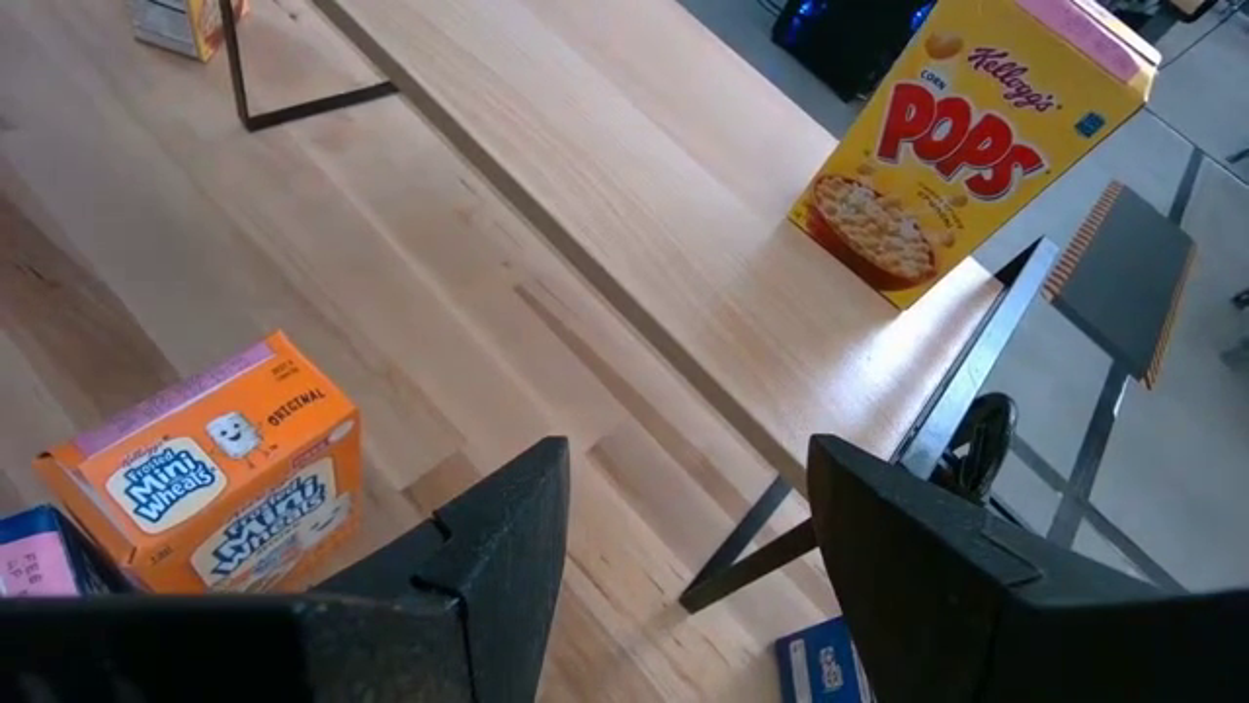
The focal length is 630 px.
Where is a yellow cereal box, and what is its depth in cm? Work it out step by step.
Pixel: (1021, 77)
Opposite edges: (892, 69), (1040, 190)
Size in the image = sqrt((1040 - 892)^2 + (190 - 69)^2) = 191 px
Real size ≈ 7.1 cm
Depth = focal length * real size / size in the image = 630 * 7.1 / 191 = 23.4 cm
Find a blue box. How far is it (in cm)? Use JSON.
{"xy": [816, 657], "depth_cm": 30.5}
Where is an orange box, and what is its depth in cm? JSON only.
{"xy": [209, 485], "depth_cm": 17.8}
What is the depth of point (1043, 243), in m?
0.313
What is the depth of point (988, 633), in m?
0.060
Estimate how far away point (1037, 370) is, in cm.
206.5
